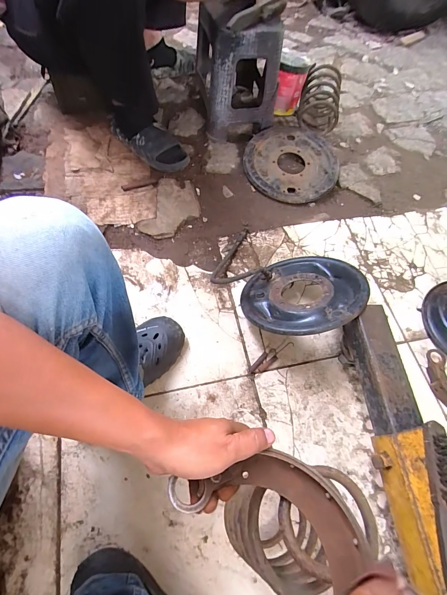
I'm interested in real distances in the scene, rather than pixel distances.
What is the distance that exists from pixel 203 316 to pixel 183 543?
1.447 feet

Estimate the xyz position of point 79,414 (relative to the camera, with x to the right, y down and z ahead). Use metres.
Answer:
(-0.118, 0.096, 0.250)

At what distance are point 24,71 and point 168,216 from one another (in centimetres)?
83.5

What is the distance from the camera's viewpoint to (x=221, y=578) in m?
0.52

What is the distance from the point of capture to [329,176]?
943 mm

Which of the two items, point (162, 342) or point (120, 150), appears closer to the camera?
point (162, 342)

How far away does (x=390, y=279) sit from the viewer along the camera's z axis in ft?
2.73

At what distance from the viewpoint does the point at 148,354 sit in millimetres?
624

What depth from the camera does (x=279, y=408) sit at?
0.66m

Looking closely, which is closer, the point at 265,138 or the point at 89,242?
the point at 89,242

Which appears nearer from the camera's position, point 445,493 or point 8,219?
point 8,219

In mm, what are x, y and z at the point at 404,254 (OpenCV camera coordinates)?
(517, -124, 870)

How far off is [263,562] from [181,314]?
19.66 inches

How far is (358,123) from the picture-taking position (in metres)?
1.12

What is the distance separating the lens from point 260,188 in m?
0.93

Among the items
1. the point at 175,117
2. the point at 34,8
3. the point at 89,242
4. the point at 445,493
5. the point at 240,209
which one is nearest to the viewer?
the point at 89,242

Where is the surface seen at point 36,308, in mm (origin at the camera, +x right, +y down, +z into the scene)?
(-165, 10, 270)

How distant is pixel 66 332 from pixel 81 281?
0.178 ft

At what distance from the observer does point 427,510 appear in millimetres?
443

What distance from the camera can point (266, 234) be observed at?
2.876 ft

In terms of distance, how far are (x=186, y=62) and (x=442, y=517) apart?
145.8 cm

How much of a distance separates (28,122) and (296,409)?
1.12 meters

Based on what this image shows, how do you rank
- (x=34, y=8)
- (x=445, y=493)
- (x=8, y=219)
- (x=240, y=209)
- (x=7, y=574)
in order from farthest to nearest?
(x=240, y=209)
(x=34, y=8)
(x=7, y=574)
(x=445, y=493)
(x=8, y=219)
